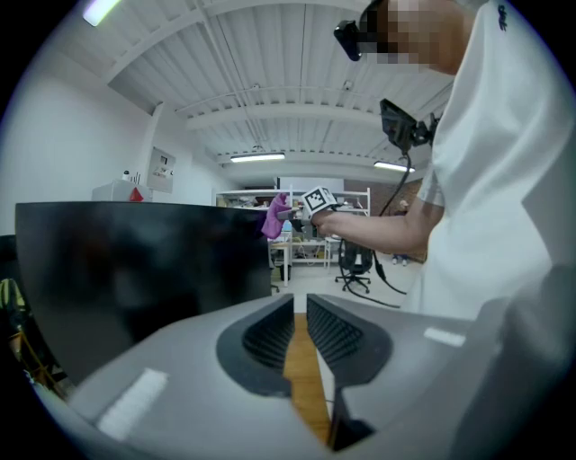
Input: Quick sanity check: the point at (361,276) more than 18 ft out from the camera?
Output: No.
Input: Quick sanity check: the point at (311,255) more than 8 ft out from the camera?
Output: Yes.
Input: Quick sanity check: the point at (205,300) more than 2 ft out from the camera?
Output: No.
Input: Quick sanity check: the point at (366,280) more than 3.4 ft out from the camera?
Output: Yes.
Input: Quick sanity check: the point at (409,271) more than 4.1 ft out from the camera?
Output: Yes.
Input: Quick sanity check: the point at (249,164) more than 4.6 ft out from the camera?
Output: Yes.
